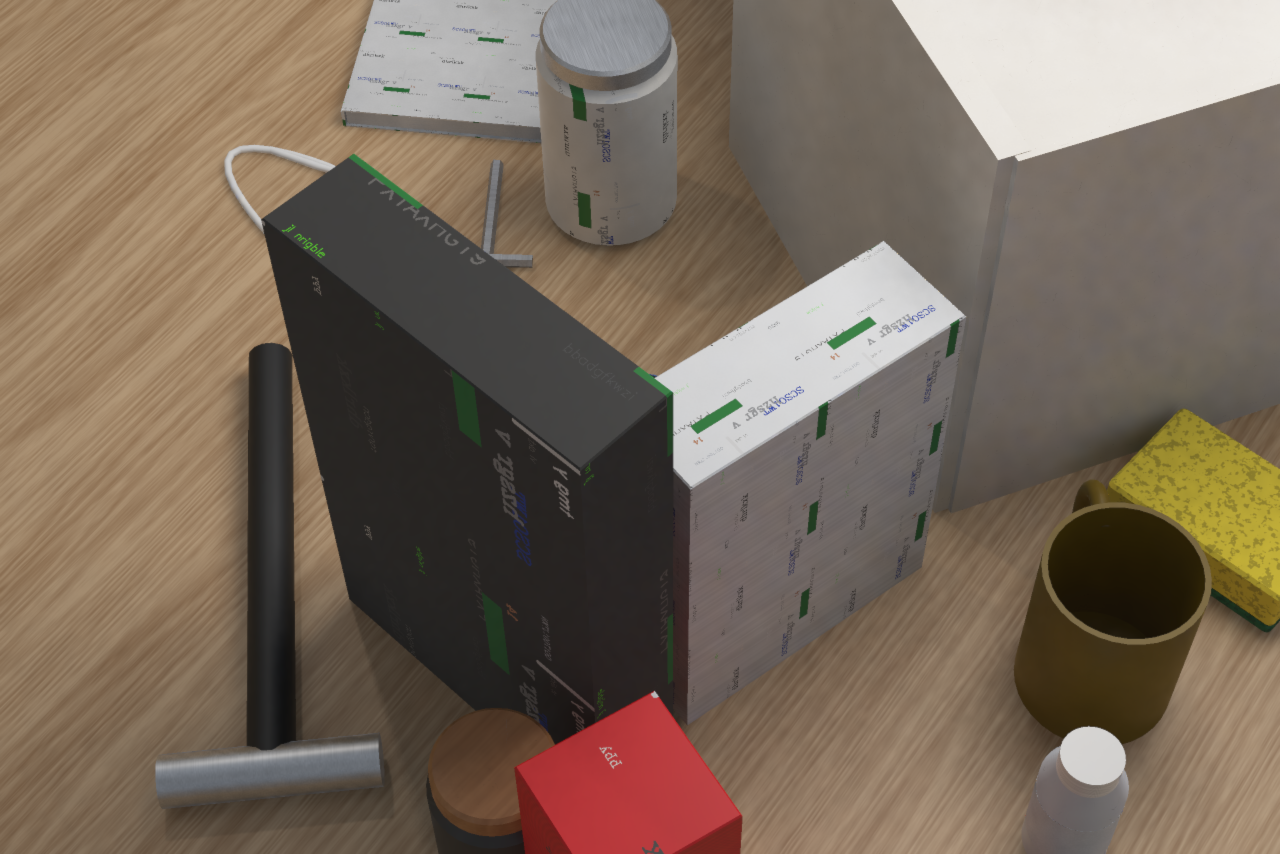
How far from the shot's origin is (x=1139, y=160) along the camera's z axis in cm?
96.5

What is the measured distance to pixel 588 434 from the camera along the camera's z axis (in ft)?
2.670

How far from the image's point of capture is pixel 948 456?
111.5cm

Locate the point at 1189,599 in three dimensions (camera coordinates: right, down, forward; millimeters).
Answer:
(271, 85, 1039)

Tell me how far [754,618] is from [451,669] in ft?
0.519

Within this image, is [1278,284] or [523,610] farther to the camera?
[1278,284]

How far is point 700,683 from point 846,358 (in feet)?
0.659

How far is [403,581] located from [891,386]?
26.3 centimetres

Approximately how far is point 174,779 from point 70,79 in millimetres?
534

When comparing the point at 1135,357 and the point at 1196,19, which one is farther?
the point at 1135,357

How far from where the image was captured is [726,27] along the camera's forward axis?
4.548 feet

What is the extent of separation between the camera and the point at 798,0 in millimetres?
1118

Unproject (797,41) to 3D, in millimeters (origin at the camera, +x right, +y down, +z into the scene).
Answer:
(85, -209, 1139)

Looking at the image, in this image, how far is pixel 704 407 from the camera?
0.933 metres

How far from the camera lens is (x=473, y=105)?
52.22 inches

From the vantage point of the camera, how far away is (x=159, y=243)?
128.0cm

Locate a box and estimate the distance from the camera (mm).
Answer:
(804, 468), 964 mm

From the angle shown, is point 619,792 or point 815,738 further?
point 815,738
